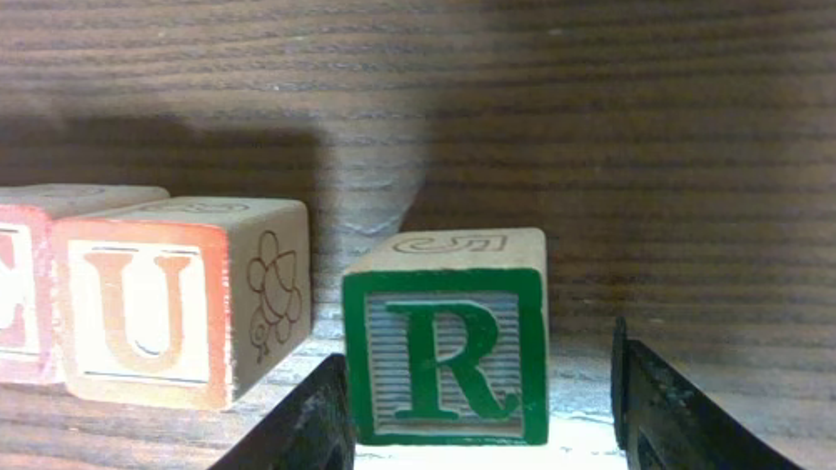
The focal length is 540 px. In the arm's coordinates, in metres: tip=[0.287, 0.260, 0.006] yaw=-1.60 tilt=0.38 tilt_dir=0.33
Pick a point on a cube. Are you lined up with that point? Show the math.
Cube: pixel (443, 292)
Going straight down, the gripper lands at: (472, 399)
Gap right in the image ≈ -0.003 m
Gap up in the image ≈ 0.023 m
Image right, in the arm's axes = (cos(yaw), sin(yaw)) = (cos(-1.60), sin(-1.60)) = (-0.029, -1.000)
Image up, in the arm's axes = (-sin(yaw), cos(yaw)) = (1.000, -0.029)
Move = gap right × image right + gap up × image up = -0.003 × (-0.029, -1.000) + 0.023 × (1.000, -0.029) = (0.023, 0.002) m
New position = tip + move = (0.287, 0.260) + (0.023, 0.002) = (0.310, 0.262) m
Length of the move = √(0.023² + 0.002²) = 0.023 m
Lined up (within 0.02 m)? 0.023 ≥ 0.02, so no
